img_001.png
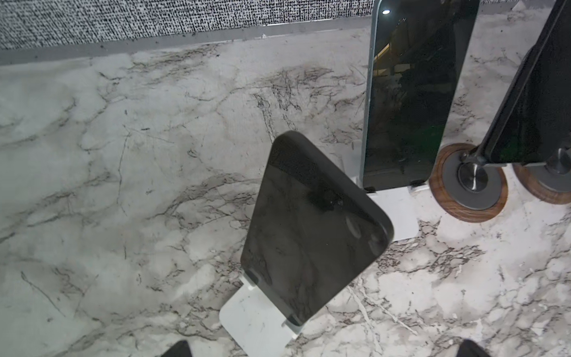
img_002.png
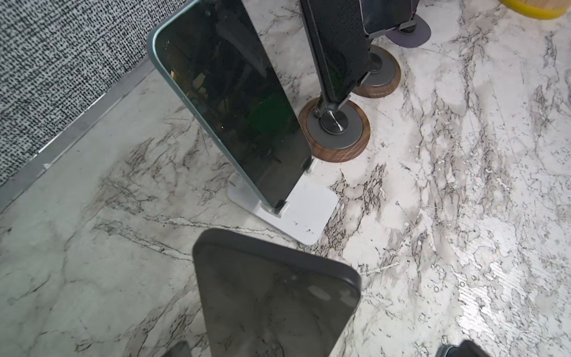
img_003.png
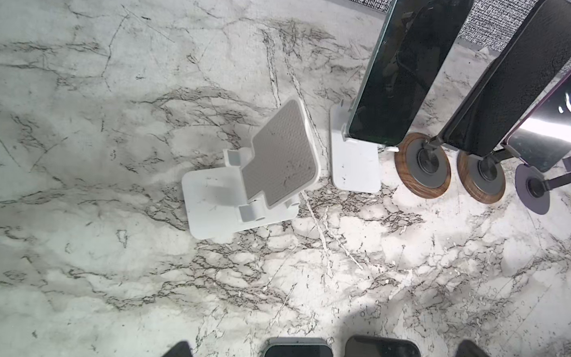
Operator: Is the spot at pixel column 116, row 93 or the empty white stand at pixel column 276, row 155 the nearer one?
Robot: the empty white stand at pixel column 276, row 155
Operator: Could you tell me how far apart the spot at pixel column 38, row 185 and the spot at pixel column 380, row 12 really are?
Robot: 52.0 centimetres
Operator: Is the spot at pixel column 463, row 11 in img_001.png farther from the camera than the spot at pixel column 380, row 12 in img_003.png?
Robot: no
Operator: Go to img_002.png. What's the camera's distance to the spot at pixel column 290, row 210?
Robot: 29.2 centimetres
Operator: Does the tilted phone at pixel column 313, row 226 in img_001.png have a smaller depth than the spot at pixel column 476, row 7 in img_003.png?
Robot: yes
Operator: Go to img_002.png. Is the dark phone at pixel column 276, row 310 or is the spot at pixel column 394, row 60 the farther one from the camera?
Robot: the spot at pixel column 394, row 60
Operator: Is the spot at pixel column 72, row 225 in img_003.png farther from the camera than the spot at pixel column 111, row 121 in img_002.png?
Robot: no
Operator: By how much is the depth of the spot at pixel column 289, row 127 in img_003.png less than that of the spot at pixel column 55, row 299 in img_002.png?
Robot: 5.9 centimetres
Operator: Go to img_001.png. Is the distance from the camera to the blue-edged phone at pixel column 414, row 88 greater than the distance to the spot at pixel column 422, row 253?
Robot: no
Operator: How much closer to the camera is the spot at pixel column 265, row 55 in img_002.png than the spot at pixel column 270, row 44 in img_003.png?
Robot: 16.6 centimetres
